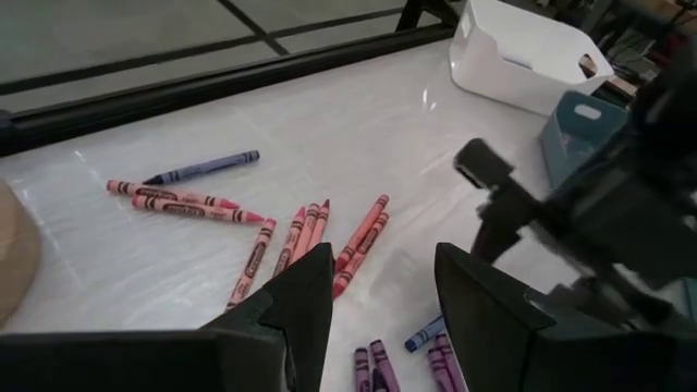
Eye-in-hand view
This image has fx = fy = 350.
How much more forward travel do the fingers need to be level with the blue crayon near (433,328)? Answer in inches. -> Estimated 4.0 inches.
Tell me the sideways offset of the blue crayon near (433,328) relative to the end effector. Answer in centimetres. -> Estimate: 4.6 centimetres to the right.
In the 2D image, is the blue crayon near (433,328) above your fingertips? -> No.
